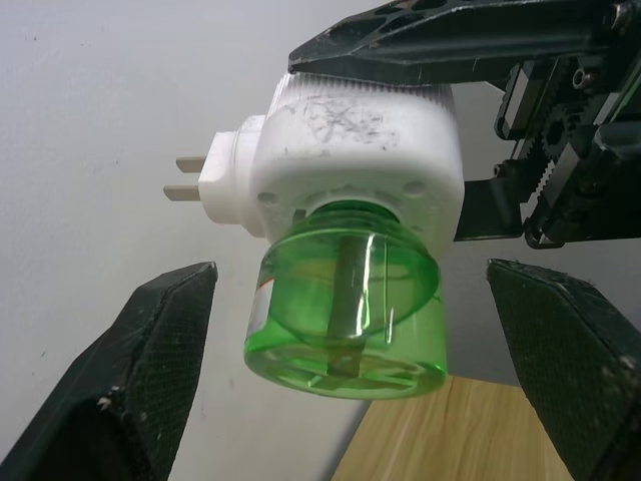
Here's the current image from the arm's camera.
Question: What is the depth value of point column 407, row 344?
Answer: around 7.9 centimeters

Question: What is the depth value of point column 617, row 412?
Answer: around 5.9 centimeters

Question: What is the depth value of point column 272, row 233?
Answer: around 10.1 centimeters

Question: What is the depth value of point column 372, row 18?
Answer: around 8.6 centimeters

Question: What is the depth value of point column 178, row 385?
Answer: around 7.3 centimeters

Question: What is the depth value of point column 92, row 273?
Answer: around 19.4 centimeters

